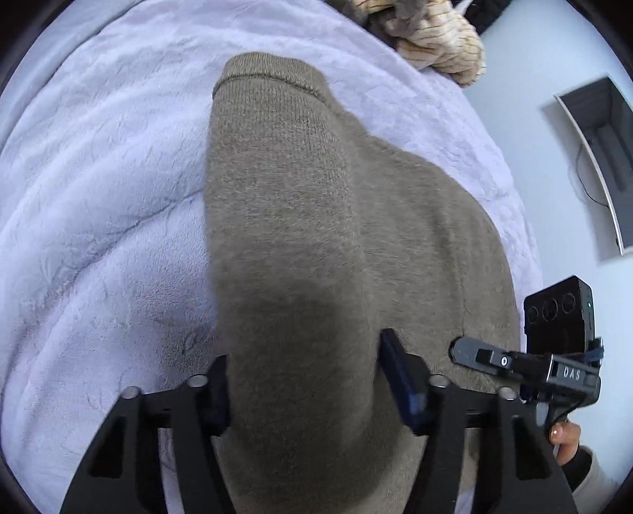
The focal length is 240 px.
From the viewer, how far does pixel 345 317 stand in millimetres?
94

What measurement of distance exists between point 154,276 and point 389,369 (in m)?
0.12

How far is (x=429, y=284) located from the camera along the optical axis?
14.7cm

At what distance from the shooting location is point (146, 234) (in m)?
0.10

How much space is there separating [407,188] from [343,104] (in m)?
0.08

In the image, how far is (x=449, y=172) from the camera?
0.20 metres

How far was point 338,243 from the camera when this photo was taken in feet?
0.32

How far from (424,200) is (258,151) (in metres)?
0.12

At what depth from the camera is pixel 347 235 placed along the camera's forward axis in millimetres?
101

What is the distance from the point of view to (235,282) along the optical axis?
0.289 ft

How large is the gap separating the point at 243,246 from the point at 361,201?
0.258 feet

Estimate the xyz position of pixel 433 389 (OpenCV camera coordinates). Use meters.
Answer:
(0.041, 0.043, 0.071)

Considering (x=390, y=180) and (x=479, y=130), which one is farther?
(x=479, y=130)

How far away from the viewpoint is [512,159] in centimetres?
72.2

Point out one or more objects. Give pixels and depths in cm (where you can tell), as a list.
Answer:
- pale lilac fluffy blanket (99, 206)
- olive-brown knitted sweater (309, 221): 9.4 cm
- dark flat screen (601, 157)

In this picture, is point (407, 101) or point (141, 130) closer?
point (141, 130)

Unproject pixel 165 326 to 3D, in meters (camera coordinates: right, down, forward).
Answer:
(-0.073, 0.028, 0.098)

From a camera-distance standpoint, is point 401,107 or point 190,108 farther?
point 401,107
